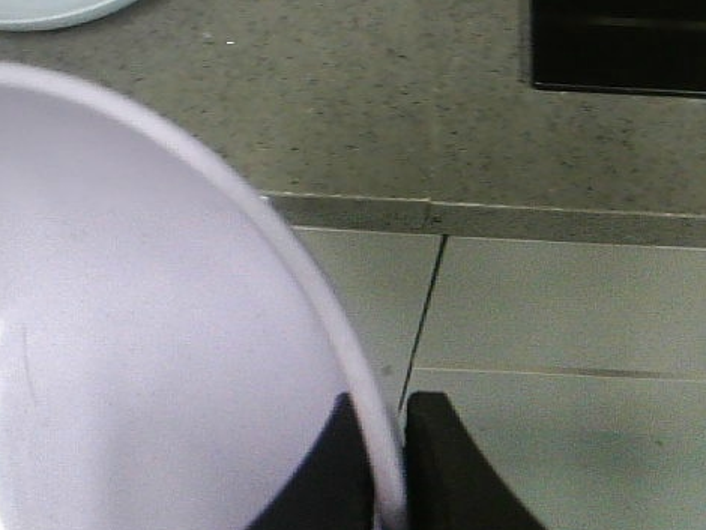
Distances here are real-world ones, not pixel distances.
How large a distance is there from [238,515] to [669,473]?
914mm

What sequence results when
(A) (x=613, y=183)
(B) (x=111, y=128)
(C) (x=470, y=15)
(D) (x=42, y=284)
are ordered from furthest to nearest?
(C) (x=470, y=15)
(A) (x=613, y=183)
(D) (x=42, y=284)
(B) (x=111, y=128)

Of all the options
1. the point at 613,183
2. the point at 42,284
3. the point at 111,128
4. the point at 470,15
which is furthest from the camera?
the point at 470,15

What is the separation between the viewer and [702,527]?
929mm

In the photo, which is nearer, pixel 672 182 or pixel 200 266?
pixel 200 266

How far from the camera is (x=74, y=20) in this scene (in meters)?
0.46

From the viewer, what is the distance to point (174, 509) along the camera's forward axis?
15.0 cm

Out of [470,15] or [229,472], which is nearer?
[229,472]

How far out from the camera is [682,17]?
1.541 feet

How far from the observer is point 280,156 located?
428 millimetres

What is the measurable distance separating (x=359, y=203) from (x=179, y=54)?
0.486ft

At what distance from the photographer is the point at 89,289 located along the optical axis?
15.3 centimetres

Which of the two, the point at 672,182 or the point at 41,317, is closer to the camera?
the point at 41,317

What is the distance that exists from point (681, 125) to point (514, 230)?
0.391ft

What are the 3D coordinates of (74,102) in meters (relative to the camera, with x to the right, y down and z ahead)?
(-0.045, -0.026, 0.123)

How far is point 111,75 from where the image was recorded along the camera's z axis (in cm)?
45.6

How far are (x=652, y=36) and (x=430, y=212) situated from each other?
18.9 centimetres

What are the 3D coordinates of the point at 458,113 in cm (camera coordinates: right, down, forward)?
(6.3, -9.0, 43.5)

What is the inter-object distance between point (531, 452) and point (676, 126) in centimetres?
60.7

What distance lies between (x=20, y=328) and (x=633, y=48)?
1.363 feet

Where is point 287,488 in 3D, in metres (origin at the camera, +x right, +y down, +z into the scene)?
(-0.007, 0.026, 0.087)

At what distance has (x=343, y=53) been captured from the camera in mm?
456

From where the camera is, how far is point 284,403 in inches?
5.51
